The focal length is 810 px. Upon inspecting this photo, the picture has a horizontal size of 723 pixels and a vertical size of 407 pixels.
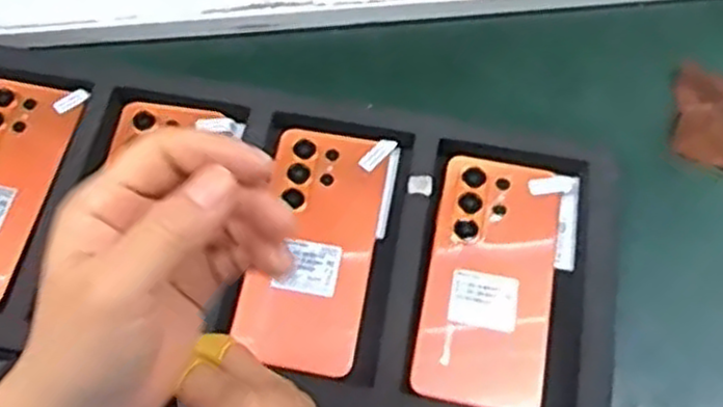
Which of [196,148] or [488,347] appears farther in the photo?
[488,347]

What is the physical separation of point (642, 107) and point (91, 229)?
44.1cm

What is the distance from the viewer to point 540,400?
48.8cm

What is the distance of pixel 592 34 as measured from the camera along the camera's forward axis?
0.63 meters

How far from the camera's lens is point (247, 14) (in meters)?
0.62

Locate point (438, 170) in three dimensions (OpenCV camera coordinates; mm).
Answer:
(52, -22, 553)

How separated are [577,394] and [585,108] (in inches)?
8.70

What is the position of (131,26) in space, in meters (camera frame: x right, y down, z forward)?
(-0.176, -0.135, 0.608)

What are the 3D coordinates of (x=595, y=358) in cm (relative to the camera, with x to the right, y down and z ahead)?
(14.1, 9.4, 50.0)

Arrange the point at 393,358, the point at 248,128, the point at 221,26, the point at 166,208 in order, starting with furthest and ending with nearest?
the point at 221,26, the point at 248,128, the point at 393,358, the point at 166,208

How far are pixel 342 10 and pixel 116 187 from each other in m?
0.36

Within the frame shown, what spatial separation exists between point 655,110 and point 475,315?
0.22 metres

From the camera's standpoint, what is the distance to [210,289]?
1.120 feet

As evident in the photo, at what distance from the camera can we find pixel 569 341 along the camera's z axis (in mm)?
509

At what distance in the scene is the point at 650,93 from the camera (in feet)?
2.01

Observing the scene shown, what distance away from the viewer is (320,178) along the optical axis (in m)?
0.55

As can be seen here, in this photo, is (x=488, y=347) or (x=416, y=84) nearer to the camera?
(x=488, y=347)

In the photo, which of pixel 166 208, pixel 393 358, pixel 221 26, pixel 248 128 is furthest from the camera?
pixel 221 26

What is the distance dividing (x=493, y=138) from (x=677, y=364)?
7.38 inches

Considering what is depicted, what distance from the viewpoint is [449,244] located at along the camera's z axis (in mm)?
535

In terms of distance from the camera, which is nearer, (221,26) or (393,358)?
(393,358)

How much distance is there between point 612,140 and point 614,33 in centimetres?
8.9

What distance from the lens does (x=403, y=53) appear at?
618mm
